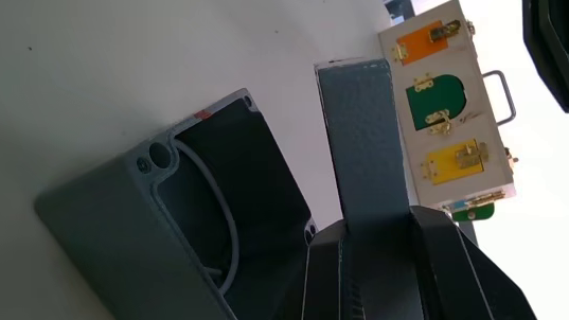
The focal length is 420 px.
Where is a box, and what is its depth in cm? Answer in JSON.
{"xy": [182, 258], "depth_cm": 10.8}
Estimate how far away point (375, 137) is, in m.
0.091
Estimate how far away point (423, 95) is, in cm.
58.1
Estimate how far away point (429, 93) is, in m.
0.579
